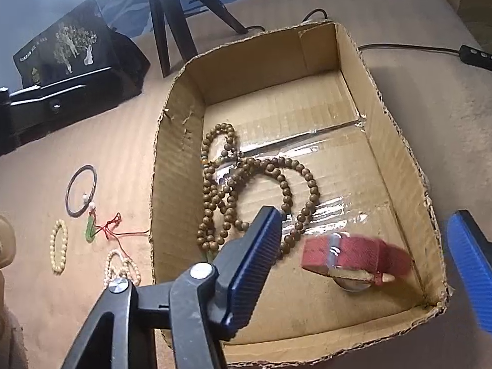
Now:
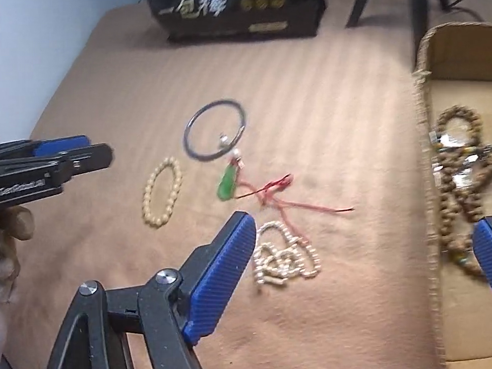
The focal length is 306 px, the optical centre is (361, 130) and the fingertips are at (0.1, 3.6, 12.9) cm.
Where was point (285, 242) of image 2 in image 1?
[121, 263]
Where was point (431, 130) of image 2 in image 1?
[200, 151]
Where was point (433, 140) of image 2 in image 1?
[201, 159]
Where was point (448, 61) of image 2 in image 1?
[214, 87]
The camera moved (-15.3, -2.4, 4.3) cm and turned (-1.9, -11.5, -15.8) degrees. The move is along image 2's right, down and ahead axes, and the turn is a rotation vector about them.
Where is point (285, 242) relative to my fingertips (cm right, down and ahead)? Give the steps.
In image 1: (121, 263)
Lens distortion: too large to triangulate
Depth by eye ≈ 21.0 cm
Right of the camera ≈ -5.6 cm
Down from the camera ≈ 8.2 cm
From the fingertips = (right, down, depth) - fingertips = (-5.6, 8.2, 21.0) - (0.1, 3.6, 12.9) = (-5.7, 4.6, 8.1) cm
Would closing now pinch that exact spot? no
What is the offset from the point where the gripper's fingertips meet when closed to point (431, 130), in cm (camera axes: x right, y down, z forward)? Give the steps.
In image 1: (200, 151)
Lens distortion: too large to triangulate
Depth by eye ≈ 24.5 cm
Right of the camera = (x - centre x) · depth / focal length = (431 - 361) · 24.5 / 306 = 5.6 cm
Down from the camera = (y - centre y) · depth / focal length = (130 - 130) · 24.5 / 306 = 0.0 cm
From the fingertips = (right, down, depth) - fingertips = (5.6, 0.0, 24.5) - (0.1, 3.6, 12.9) = (5.5, -3.6, 11.6) cm
Would closing now pinch that exact spot? no
